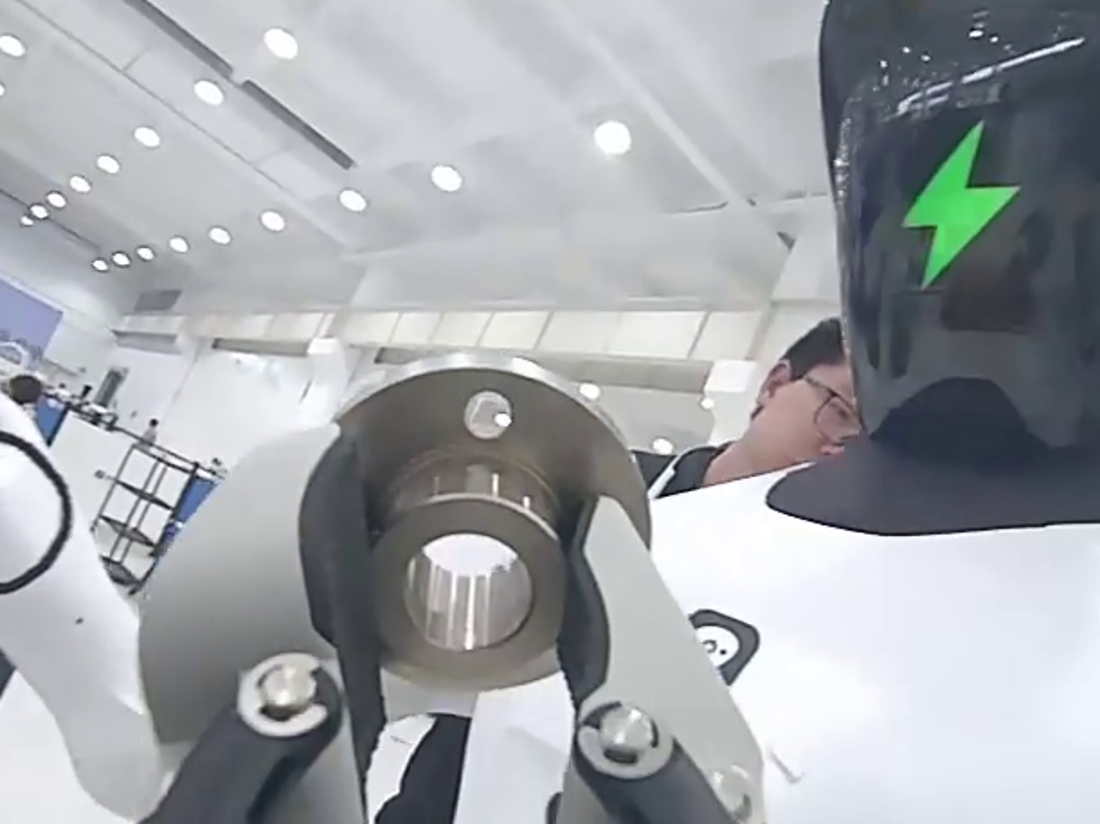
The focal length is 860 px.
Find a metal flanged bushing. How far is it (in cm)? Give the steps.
Location: (479, 463)
Edge pixels: (474, 356), (532, 678)
Size in the image = √((532 - 474)² + (678 - 356)²) = 327 px
True size ≈ 5.1 cm
Distance = focal length · true size / size in the image = 860 · 5.1 / 327 = 13.4 cm
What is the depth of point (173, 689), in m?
0.099
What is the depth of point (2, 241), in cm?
799.4
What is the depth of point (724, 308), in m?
7.142
